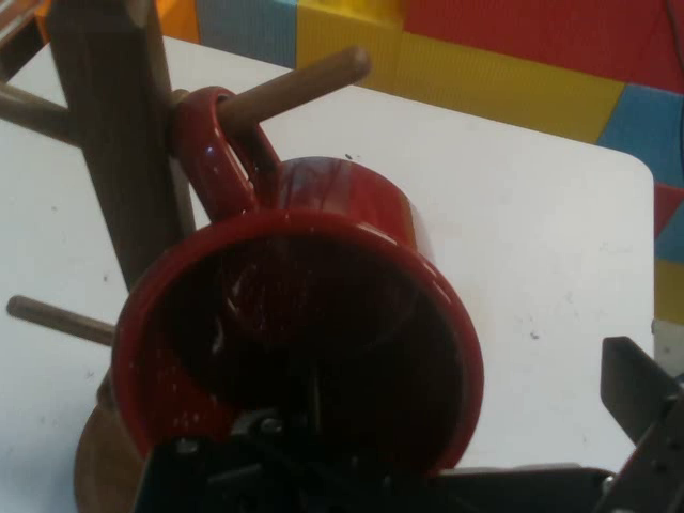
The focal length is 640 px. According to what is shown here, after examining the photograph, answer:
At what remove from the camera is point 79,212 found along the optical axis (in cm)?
52.4

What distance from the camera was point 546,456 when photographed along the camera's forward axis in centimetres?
43.1

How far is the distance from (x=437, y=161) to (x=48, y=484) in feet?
1.319

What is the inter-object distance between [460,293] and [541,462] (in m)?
0.138

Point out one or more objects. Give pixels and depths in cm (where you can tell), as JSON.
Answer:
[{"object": "peg", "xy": [298, 84], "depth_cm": 17.9}, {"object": "mug", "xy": [342, 203]}]

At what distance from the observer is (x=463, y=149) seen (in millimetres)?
610

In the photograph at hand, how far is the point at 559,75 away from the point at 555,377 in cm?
53.7

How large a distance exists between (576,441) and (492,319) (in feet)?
0.343

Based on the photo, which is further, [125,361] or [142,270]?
[142,270]

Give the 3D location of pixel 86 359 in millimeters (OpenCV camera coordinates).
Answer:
(-176, 71, 446)

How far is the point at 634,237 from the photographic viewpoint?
55.6 centimetres

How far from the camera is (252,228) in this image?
158mm

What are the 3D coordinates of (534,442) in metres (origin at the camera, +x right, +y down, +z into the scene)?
(0.129, 0.126, 0.436)

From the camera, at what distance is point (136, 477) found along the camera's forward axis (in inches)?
15.03

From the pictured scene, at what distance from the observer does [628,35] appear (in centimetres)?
80.7

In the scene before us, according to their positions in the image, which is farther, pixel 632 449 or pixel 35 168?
pixel 35 168

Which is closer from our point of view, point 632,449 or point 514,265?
point 632,449

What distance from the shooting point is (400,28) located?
2.882 ft
